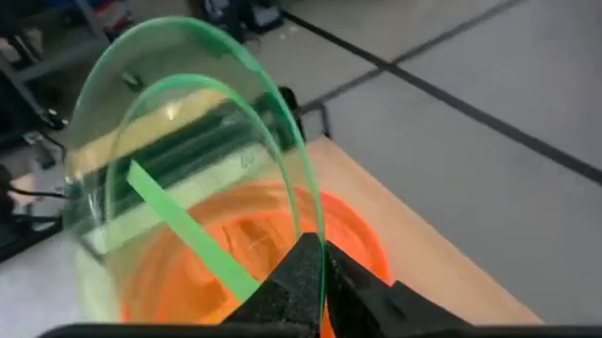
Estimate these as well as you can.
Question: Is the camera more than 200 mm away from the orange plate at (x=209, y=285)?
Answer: no

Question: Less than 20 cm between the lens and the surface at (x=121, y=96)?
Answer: yes

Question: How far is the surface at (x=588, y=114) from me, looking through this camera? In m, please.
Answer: approximately 1.589 m

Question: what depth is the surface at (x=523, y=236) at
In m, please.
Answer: approximately 1.251 m

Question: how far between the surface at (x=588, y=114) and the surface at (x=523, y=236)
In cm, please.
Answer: approximately 70.9 cm

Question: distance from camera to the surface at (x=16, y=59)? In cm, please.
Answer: approximately 217.1 cm

